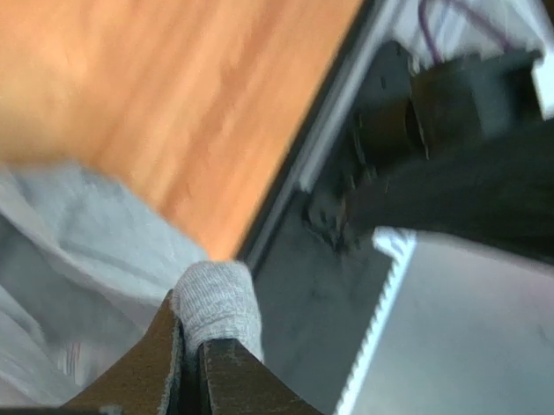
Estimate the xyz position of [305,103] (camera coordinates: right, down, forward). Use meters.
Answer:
(0.021, -0.086, 0.486)

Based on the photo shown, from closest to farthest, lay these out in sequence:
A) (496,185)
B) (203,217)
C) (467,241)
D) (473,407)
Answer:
(496,185)
(467,241)
(203,217)
(473,407)

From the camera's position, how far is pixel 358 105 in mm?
509

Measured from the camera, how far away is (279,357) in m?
0.438

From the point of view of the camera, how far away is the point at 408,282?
1.720 feet

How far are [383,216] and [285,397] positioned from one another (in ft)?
0.232

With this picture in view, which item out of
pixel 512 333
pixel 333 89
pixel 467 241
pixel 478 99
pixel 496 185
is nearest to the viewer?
pixel 496 185

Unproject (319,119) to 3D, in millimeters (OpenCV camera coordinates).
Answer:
(33, -73, 490)

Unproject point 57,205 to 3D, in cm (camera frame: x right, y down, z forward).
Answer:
(-13.3, -0.2, 33.3)

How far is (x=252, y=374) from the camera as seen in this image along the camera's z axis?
0.298ft

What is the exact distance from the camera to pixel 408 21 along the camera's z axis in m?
0.566

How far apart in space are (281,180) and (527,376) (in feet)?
1.122

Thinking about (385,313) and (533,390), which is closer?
(385,313)

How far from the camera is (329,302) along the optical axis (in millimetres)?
470

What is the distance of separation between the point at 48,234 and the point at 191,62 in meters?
0.179

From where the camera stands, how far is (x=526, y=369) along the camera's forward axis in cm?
60.4

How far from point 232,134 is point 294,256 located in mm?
108

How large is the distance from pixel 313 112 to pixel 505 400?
340mm

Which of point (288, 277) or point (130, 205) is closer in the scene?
point (130, 205)

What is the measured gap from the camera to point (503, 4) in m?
0.653

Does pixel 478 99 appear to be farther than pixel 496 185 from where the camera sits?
Yes

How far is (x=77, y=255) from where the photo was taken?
33.4cm

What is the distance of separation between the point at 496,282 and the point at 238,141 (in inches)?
12.26
